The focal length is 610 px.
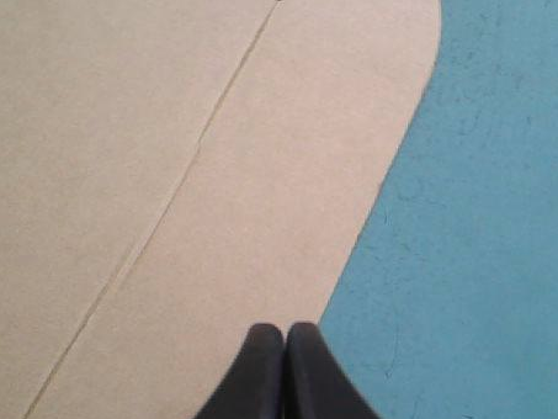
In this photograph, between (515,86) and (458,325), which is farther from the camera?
(515,86)

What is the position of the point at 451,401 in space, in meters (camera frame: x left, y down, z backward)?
(-0.083, 0.093, -0.297)

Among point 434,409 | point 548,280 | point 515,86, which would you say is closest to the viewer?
point 434,409

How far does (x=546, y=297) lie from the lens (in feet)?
1.063

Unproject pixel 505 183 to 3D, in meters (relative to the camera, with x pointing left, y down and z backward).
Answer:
(-0.129, -0.015, -0.349)

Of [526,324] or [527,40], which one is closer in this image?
[526,324]

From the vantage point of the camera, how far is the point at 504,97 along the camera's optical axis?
37.4 cm

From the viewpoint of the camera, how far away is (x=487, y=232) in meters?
0.336

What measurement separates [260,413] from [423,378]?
23.3 centimetres

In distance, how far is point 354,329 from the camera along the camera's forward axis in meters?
0.306

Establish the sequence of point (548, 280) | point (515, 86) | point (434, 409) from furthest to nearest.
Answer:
point (515, 86) → point (548, 280) → point (434, 409)

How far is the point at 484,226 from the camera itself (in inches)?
13.29

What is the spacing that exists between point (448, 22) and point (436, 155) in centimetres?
9.9

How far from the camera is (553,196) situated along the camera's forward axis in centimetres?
34.9

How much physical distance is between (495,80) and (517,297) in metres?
0.138

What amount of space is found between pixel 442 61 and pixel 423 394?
0.203m

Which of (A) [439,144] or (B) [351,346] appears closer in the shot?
(B) [351,346]

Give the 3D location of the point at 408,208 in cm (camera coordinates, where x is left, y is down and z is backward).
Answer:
(-7.1, 0.0, -33.7)

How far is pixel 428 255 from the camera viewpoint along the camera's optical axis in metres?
0.327

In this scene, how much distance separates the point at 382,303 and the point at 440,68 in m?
0.157

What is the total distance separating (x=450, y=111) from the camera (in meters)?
0.366

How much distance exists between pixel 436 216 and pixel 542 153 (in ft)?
0.262

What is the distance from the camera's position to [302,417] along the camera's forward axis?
0.288ft
